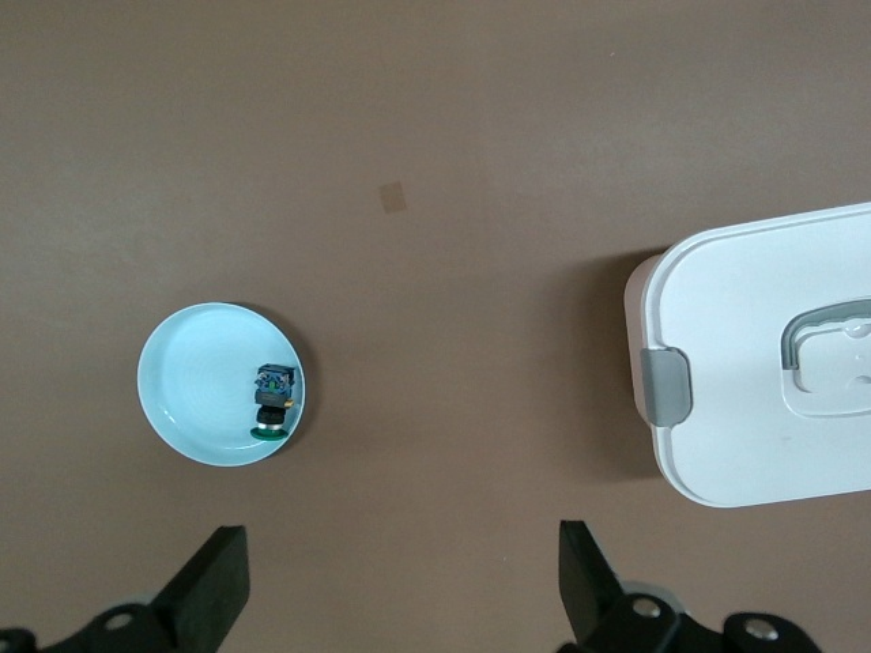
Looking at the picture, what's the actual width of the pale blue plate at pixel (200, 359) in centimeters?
18.4 centimetres
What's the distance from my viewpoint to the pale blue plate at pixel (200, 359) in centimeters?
58.5 centimetres
